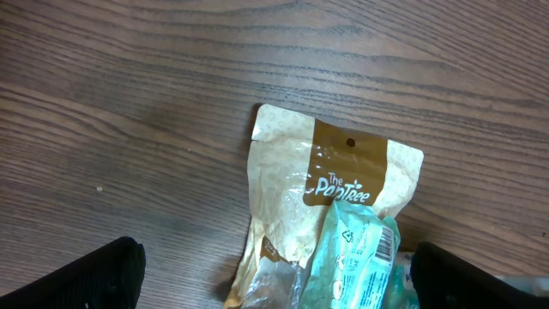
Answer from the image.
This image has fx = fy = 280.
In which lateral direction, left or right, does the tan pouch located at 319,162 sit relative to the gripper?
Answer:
right
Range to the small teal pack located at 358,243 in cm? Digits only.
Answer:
20.0
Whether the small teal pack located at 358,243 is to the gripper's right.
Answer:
Yes.
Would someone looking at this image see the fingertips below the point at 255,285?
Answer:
No.
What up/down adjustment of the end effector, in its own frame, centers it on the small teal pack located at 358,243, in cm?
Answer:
7.3 down
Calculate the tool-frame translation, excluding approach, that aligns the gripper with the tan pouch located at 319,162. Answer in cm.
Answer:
3.2 right, 2.1 down
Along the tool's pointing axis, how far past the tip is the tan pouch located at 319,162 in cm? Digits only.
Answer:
10.8
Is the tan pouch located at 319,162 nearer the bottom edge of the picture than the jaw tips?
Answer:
No.
